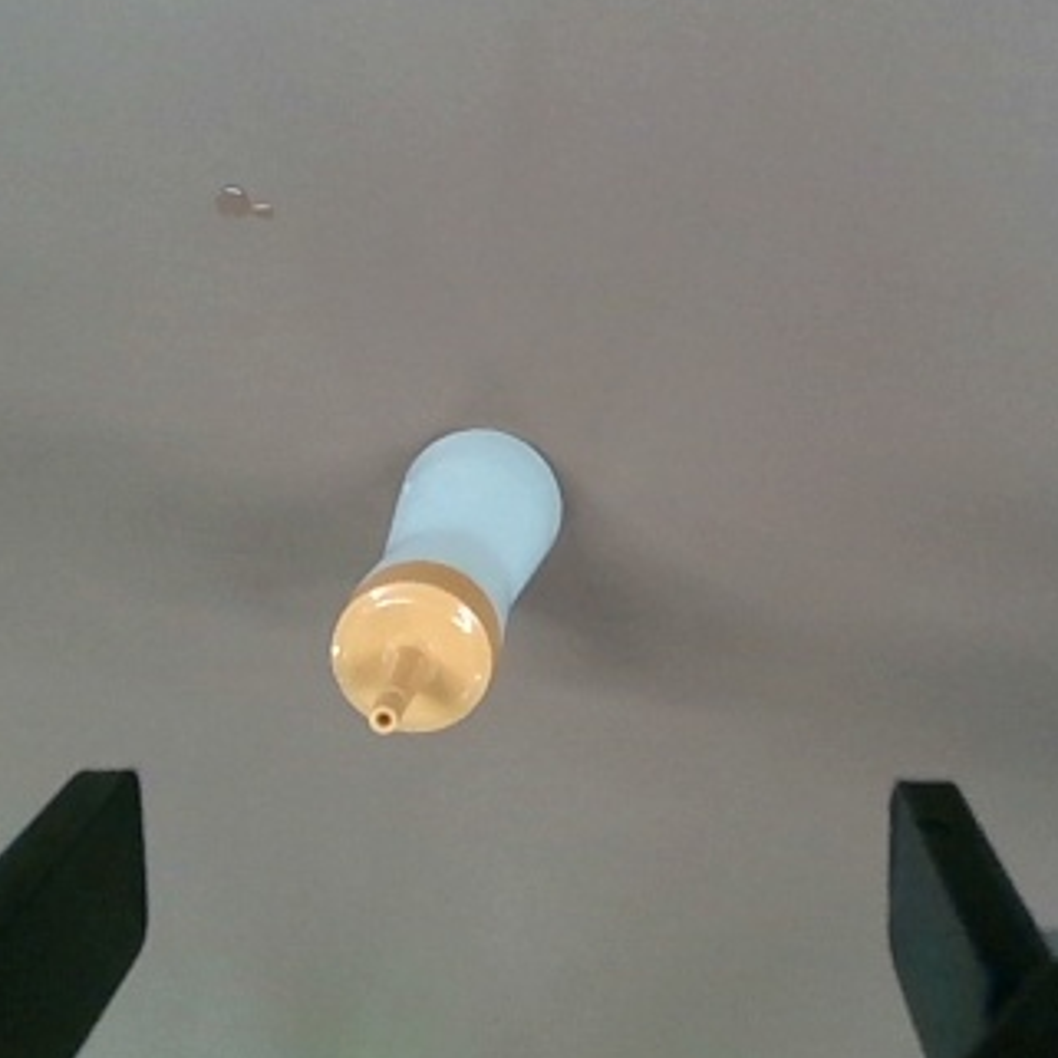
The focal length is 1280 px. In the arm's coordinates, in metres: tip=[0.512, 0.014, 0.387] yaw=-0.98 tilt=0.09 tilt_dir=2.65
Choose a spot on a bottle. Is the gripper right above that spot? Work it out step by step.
Bottle: at (456, 585)
Spot straight below the gripper: (653, 335)
Offset right in the picture: about -0.059 m
Offset up in the picture: about -0.059 m
Picture right, in the arm's axes = (cos(yaw), sin(yaw)) = (cos(-0.98), sin(-0.98)) = (0.557, -0.830)
Picture up, in the arm's axes = (-sin(yaw), cos(yaw)) = (0.830, 0.557)
Move = offset right * picture right + offset up * picture up = -0.059 * (0.557, -0.830) + (-0.059) * (0.830, 0.557) = (-0.082, 0.016) m
Target = tip + move = (0.512, 0.014) + (-0.082, 0.016) = (0.430, 0.030) m
Distance to move = sqrt((-0.082)^2 + 0.016^2) = 0.084 m
Lined up (within 0.02 m)? 0.084 >= 0.02, so no
